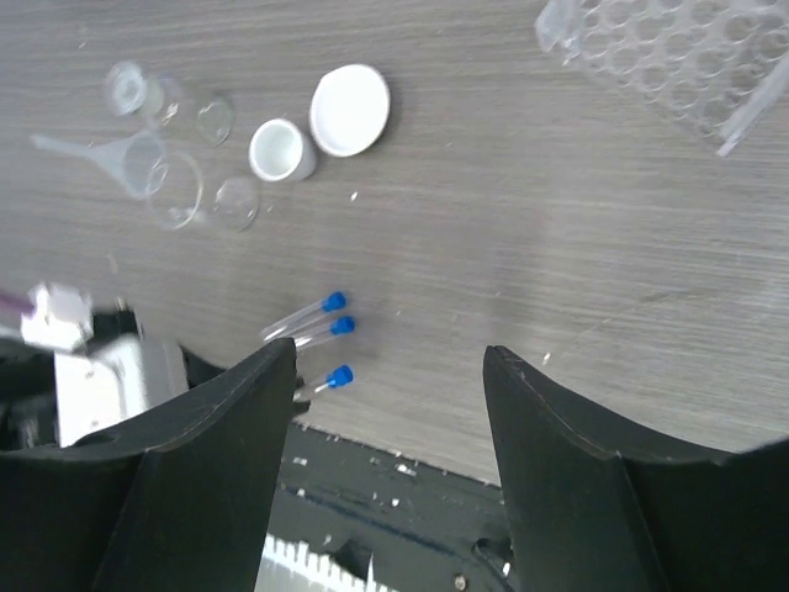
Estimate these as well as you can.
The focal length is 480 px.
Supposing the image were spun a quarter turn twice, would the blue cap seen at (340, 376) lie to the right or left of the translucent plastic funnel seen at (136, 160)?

left

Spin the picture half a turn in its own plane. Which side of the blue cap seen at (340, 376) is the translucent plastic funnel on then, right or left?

right

